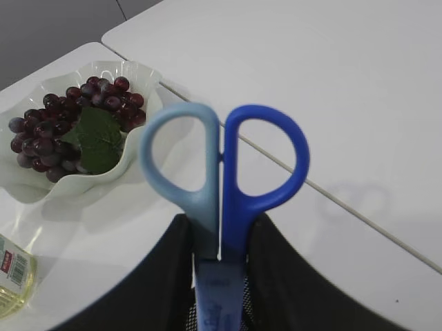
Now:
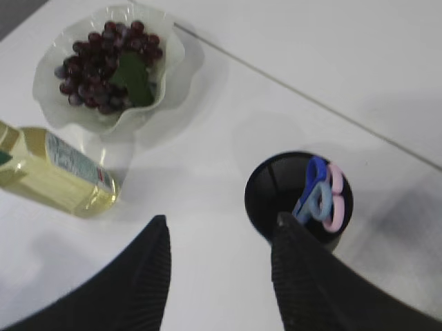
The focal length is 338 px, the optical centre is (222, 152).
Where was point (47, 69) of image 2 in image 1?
[8, 121]
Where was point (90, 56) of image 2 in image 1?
[60, 111]
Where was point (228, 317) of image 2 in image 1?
out of view
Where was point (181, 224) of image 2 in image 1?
out of view
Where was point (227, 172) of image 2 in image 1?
hidden
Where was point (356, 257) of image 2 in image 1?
out of view
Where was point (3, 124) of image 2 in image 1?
out of view
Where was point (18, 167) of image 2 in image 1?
out of view
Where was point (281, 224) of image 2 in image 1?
on the gripper
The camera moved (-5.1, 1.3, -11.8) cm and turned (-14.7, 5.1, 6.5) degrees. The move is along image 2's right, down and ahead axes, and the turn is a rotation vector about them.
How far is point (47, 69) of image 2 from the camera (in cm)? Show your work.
Same point in image 1: (8, 121)
Lens distortion: small
Corrected for the turn = (8, 121) rotated by (14.7, -5.1, -6.5) degrees = (-57, 54)
Parallax in x = -57 - 47 = -104 px
Pixels from centre = -57 - 222 = -279 px
Depth = (focal length × move right - pixels from centre × move ahead) / parallax = (338 × (-5.1) - (-279) × (-11.8)) / (-104) = (-1723.8 - 3292.2) / (-104) = -5016 / (-104) = 48.2 cm
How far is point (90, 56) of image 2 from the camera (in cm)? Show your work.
Same point in image 1: (60, 111)
Lens distortion: small
Corrected for the turn = (60, 111) rotated by (14.7, -5.1, -6.5) degrees = (0, 37)
Parallax in x = 0 - 90 = -90 px
Pixels from centre = 0 - 222 = -222 px
Depth = (focal length × move right - pixels from centre × move ahead) / parallax = (338 × (-5.1) - (-222) × (-11.8)) / (-90) = (-1723.8 - 2619.6) / (-90) = -4343.4 / (-90) = 48.3 cm
